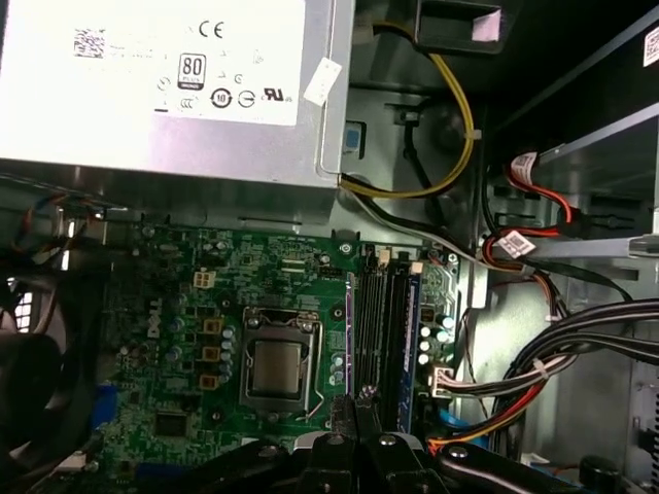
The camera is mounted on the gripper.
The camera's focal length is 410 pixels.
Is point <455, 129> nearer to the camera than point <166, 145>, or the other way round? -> point <166, 145>
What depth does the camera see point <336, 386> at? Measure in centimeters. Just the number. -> 27.3
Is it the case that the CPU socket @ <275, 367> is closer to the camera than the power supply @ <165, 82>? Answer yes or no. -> no
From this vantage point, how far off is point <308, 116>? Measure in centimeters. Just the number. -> 13.3
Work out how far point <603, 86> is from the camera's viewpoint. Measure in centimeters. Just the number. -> 17.3
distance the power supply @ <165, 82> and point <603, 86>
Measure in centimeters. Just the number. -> 17.7
